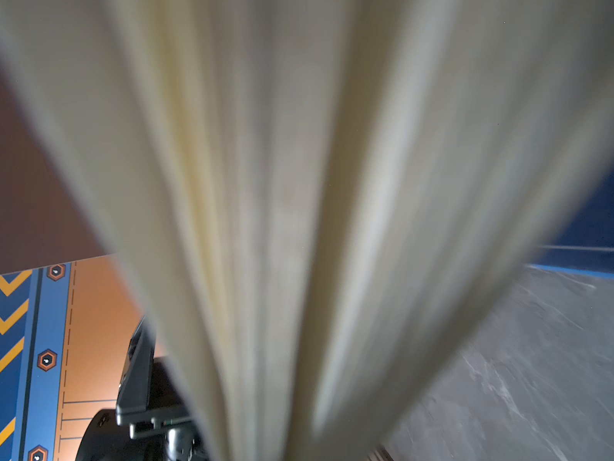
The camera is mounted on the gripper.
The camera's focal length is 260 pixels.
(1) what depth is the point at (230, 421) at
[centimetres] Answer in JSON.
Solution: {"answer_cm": 6}
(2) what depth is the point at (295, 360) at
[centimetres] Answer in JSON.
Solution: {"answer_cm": 6}
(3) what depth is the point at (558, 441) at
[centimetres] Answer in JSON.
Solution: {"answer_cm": 28}
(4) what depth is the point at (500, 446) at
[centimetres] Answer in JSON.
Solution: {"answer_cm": 34}
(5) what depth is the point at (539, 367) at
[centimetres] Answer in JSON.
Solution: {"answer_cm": 30}
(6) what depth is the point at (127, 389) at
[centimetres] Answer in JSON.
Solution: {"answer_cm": 17}
